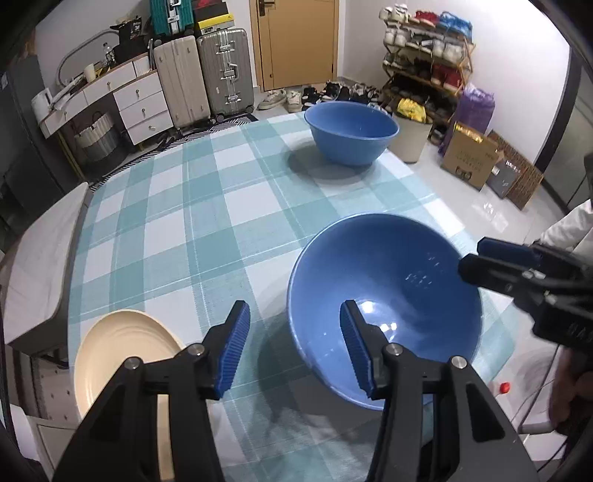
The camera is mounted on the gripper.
Input: what is distance of point [416, 375] to the camera
Output: 2.3 inches.
Input: How far is point [463, 288] from me, looking through this camera?
Output: 6.5 inches.
Input: In three-dimensional space, how far apart are point [463, 288] and point [281, 236]?
Output: 9.1 inches.
Input: Between point [422, 121] and point [274, 56], what's the distance?
Output: 63.4 inches.
Input: the depth at point [443, 108]?
Output: 43.8 inches.
Input: what is distance of point [422, 121] to the camera
Output: 35.9 inches.
Input: Nearer to camera: point [368, 418], or point [274, 56]?
Output: Point [368, 418].
Input: How far away does point [281, 236] sit from the point where this was shot?
Output: 12.1 inches.
